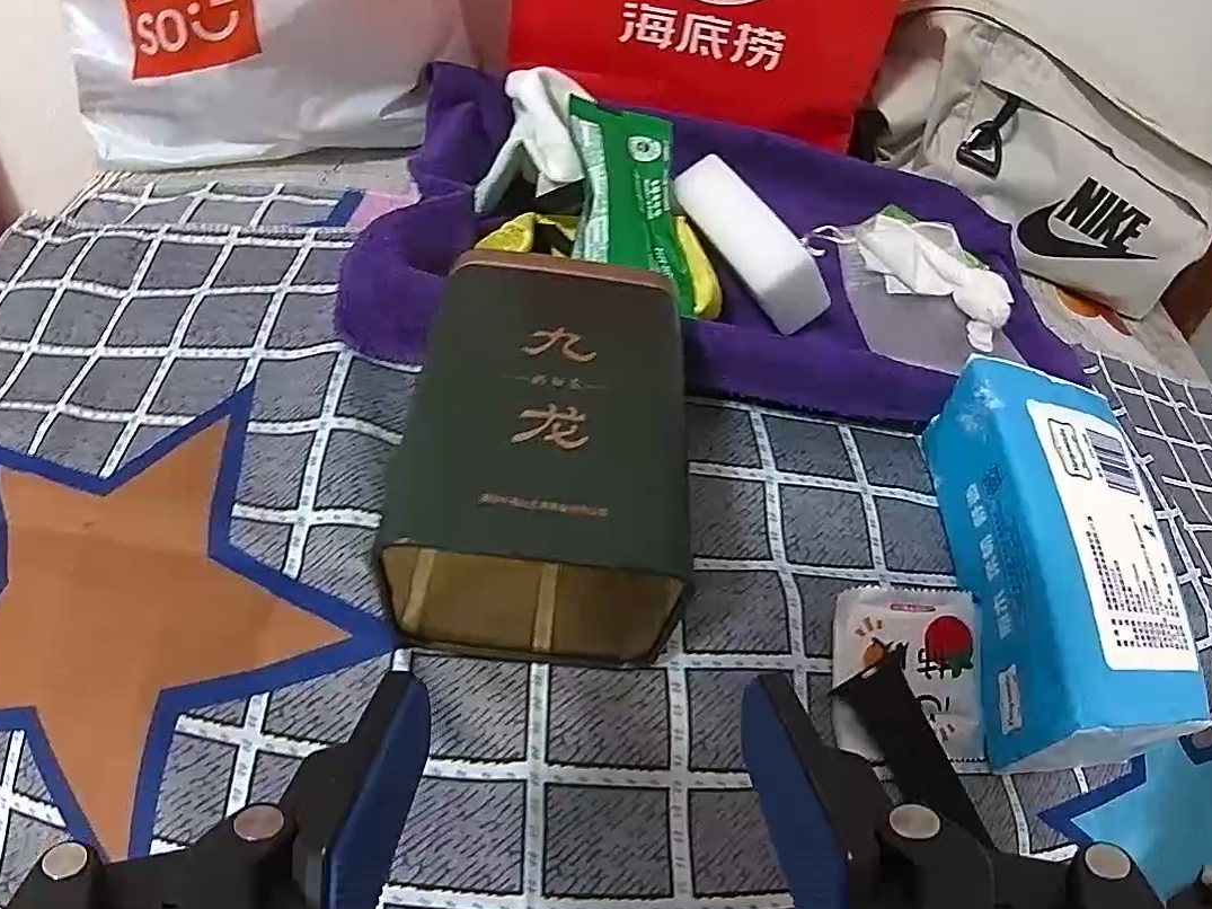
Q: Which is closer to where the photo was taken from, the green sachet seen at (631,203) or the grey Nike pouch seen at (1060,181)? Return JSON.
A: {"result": "green sachet"}
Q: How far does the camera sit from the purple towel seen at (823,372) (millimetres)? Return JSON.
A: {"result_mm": 264}
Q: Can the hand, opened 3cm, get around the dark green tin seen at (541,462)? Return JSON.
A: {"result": false}
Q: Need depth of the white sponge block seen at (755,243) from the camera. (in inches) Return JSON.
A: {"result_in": 11}
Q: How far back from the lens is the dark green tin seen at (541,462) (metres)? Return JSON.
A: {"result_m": 0.17}
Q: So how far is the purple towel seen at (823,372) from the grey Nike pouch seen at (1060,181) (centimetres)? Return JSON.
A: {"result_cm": 30}
